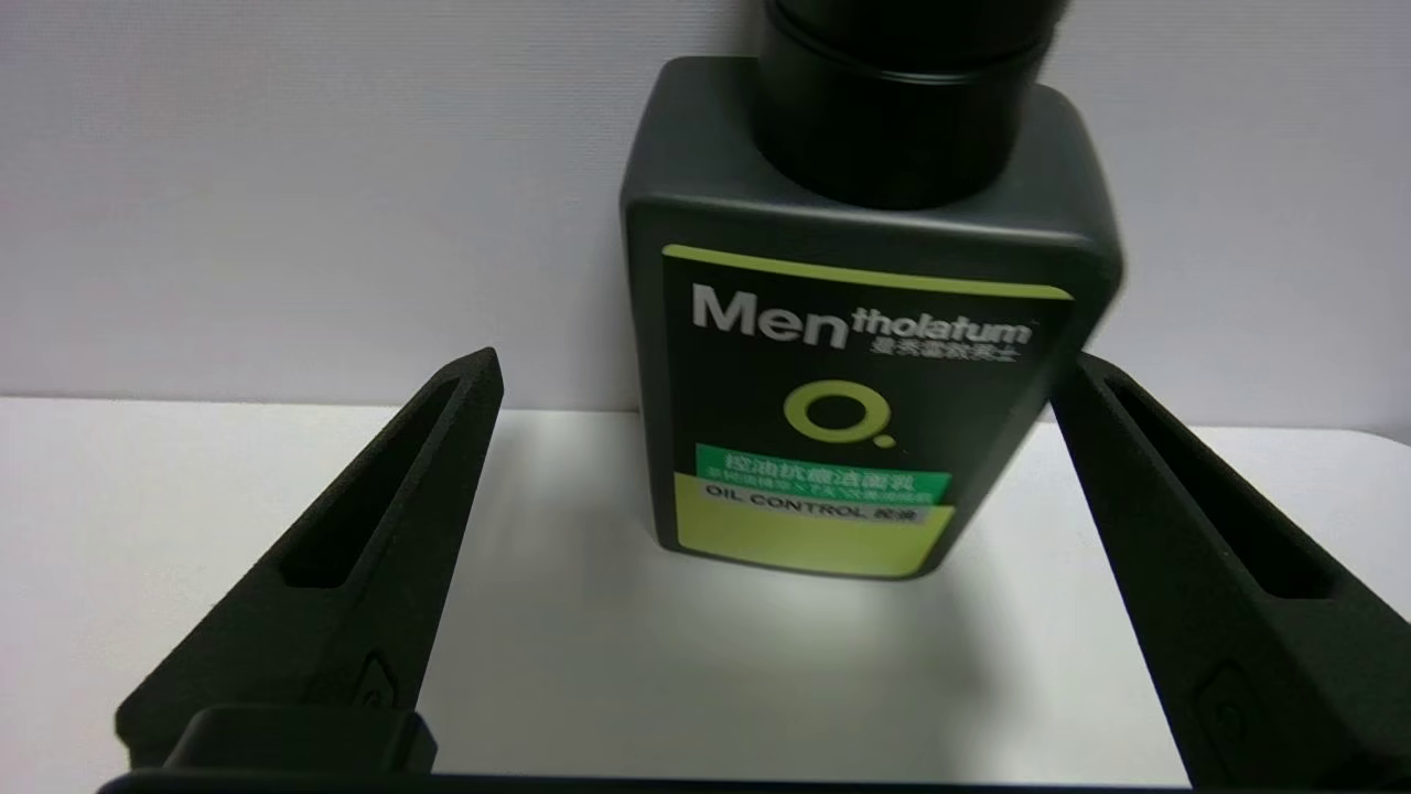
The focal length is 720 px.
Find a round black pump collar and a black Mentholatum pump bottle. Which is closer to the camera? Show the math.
Round black pump collar: at (897, 132), depth ~ 8.0 cm
Black Mentholatum pump bottle: at (815, 385), depth ~ 10.9 cm
Comparison: 8.0 < 10.9
Closer to the camera: round black pump collar
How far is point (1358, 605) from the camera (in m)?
0.070
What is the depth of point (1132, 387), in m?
0.103
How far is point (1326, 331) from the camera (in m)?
0.168
